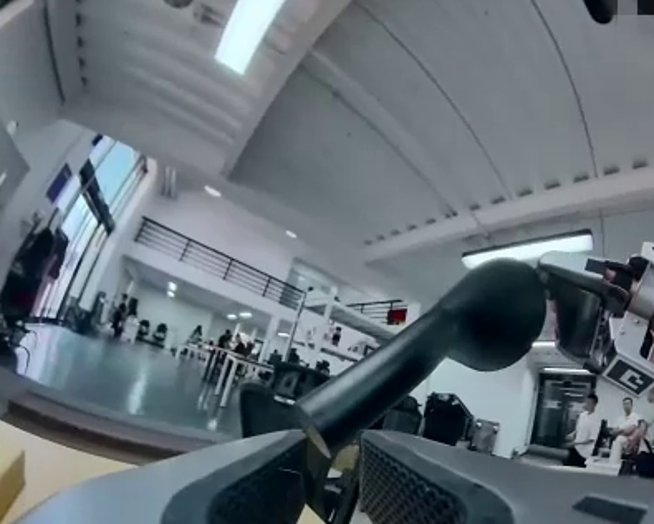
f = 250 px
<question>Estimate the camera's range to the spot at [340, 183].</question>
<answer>93.7 in</answer>
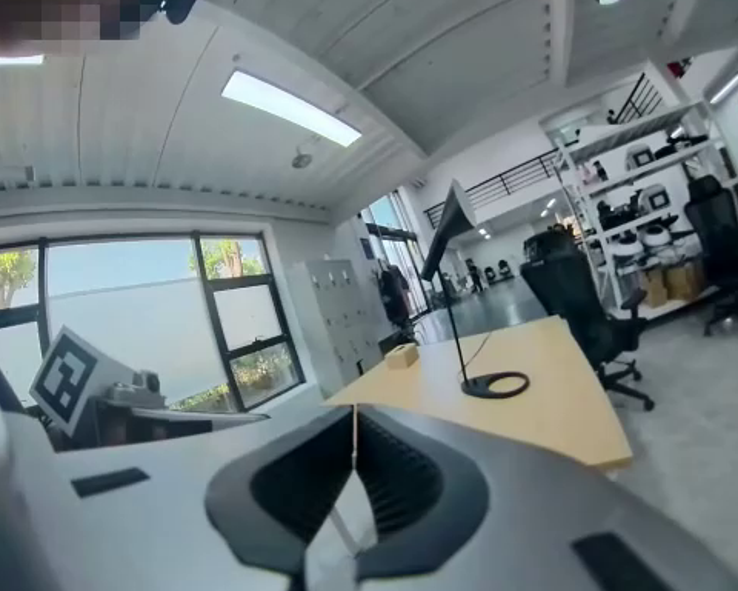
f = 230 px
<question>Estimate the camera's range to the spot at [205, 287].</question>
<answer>87.2 in</answer>
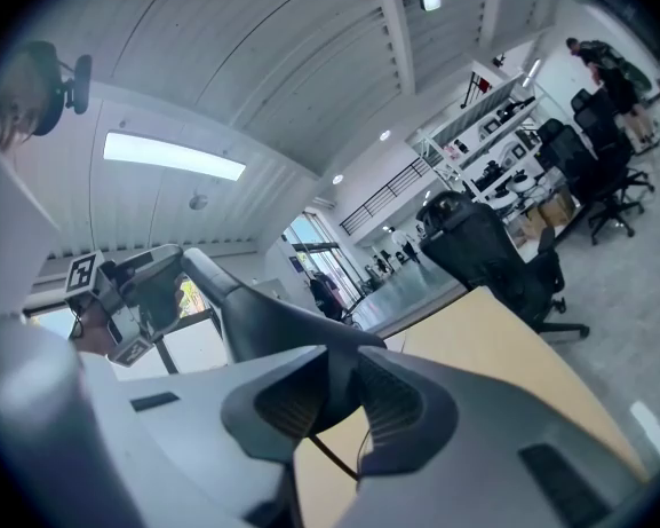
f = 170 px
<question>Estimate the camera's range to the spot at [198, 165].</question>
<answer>43.4 in</answer>
